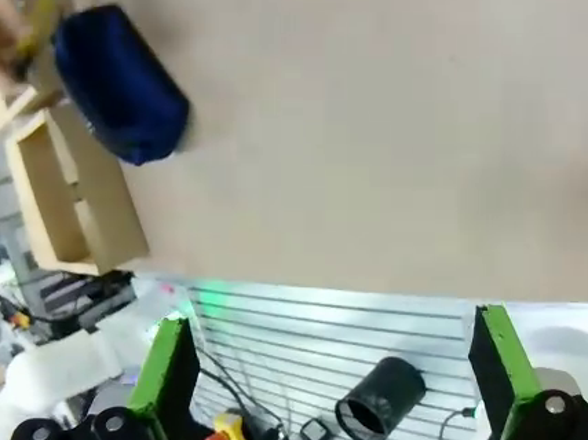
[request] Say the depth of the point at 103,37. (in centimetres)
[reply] Roughly 53.3 cm from the viewpoint.
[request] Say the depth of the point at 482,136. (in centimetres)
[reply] Roughly 31.9 cm from the viewpoint.
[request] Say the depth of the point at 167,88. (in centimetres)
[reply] Roughly 52.0 cm from the viewpoint.
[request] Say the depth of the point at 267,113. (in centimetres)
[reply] Roughly 44.9 cm from the viewpoint.
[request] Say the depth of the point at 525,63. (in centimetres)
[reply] Roughly 28.0 cm from the viewpoint.
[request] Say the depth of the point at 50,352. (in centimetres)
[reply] Roughly 83.1 cm from the viewpoint.
